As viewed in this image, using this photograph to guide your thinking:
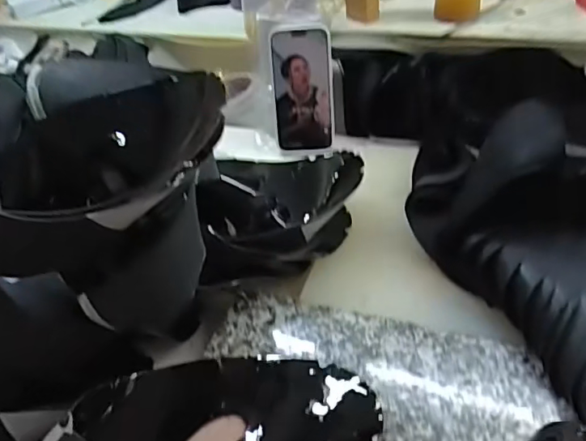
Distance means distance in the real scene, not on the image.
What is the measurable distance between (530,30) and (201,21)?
1.842 ft

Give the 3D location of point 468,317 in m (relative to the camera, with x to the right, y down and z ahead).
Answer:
(0.158, 0.087, 0.480)

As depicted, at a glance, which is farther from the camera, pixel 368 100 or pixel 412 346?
pixel 368 100

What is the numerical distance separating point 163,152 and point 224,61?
2.048 feet

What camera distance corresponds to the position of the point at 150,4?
1.032m

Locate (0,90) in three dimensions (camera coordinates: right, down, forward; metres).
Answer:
(-0.391, -0.174, 0.714)

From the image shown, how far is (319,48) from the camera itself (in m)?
0.691

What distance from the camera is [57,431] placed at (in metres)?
0.355

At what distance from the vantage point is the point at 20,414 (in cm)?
40.0

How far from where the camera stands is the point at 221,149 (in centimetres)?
76.3

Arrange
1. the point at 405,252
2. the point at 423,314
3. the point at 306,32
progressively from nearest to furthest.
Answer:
the point at 423,314 < the point at 405,252 < the point at 306,32

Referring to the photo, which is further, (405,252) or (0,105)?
(0,105)

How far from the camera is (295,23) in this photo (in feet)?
2.259

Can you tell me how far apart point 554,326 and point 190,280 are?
0.954 feet

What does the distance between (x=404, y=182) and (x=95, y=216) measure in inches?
14.66

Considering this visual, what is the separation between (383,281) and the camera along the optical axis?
0.526 m

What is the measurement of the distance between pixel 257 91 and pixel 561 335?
550 mm

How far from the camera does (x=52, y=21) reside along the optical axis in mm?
1131

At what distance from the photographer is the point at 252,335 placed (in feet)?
1.622

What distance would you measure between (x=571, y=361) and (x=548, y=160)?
0.161 metres

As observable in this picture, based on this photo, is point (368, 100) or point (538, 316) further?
point (368, 100)

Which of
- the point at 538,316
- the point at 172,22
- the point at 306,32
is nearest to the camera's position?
the point at 538,316

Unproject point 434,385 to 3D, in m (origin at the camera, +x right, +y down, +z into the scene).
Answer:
(0.115, 0.134, 0.434)
